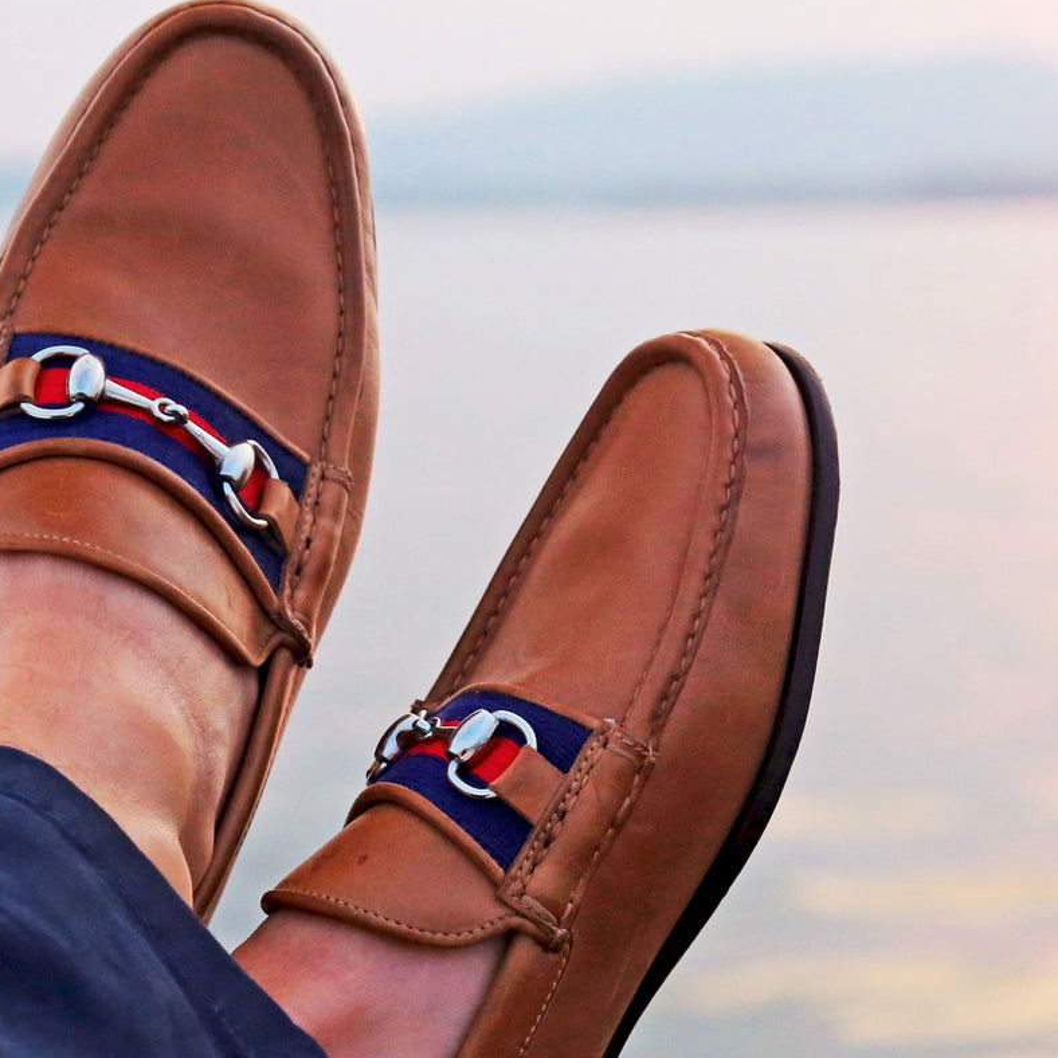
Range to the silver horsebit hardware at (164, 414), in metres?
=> I'd estimate 0.694m.
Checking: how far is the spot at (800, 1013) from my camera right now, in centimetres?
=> Close to 80.5cm.
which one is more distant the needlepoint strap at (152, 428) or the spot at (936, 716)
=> That would be the spot at (936, 716).
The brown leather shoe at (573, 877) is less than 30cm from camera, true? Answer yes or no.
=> no
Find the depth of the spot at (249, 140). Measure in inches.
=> 29.2in.
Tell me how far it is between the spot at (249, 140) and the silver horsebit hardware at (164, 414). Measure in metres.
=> I get 0.089m.
